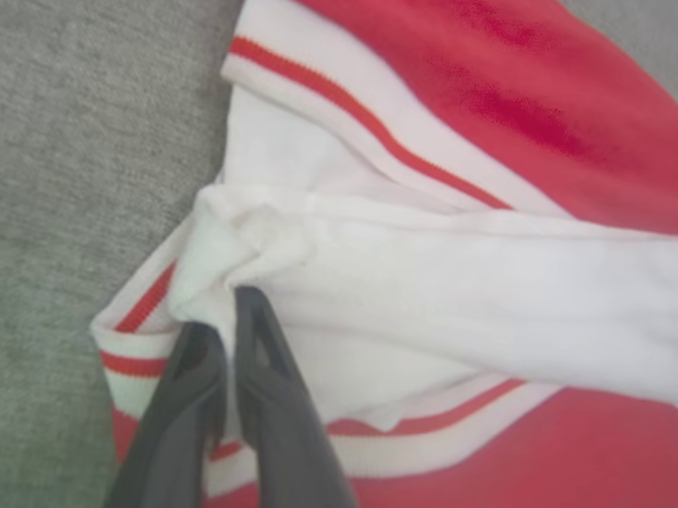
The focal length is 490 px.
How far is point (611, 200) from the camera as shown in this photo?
0.175 m

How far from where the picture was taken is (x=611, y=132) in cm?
17.5

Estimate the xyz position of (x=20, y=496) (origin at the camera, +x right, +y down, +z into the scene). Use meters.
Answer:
(-0.060, 0.046, 0.082)

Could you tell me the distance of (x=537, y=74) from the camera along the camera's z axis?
0.521 feet

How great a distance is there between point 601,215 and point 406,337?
94mm

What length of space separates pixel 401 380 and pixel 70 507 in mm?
76

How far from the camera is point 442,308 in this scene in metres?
0.118

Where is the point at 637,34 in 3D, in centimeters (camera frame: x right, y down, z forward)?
(11.8, -8.8, 21.4)

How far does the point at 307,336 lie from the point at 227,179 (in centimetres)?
3.9

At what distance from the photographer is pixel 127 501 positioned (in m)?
0.056

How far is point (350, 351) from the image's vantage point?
0.112 m

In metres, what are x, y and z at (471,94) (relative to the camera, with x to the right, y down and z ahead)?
(0.036, -0.044, 0.144)

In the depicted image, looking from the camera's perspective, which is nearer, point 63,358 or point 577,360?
point 63,358

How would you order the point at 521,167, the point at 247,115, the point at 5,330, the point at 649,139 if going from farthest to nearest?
the point at 649,139, the point at 521,167, the point at 247,115, the point at 5,330

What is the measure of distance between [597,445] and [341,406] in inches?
4.47

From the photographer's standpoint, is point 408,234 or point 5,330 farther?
point 408,234

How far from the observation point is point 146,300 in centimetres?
9.5

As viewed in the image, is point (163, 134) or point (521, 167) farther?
point (521, 167)

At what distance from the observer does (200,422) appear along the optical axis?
70 mm

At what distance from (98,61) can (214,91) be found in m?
0.026

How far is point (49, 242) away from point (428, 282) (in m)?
0.082

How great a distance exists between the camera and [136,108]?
99 mm

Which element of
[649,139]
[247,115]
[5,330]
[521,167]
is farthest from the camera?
[649,139]
